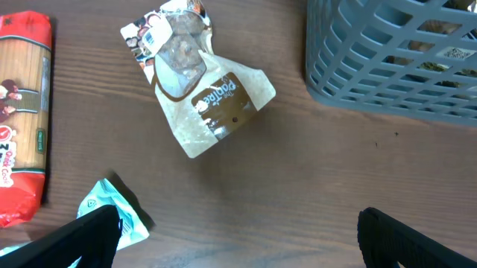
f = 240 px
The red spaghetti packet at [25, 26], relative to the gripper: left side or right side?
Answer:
left
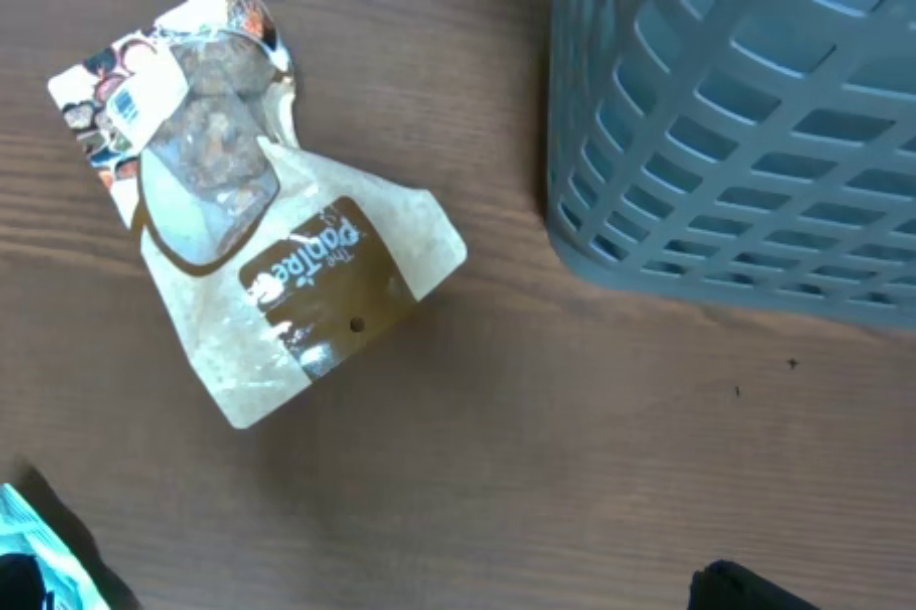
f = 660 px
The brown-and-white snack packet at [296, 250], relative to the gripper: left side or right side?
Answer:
left
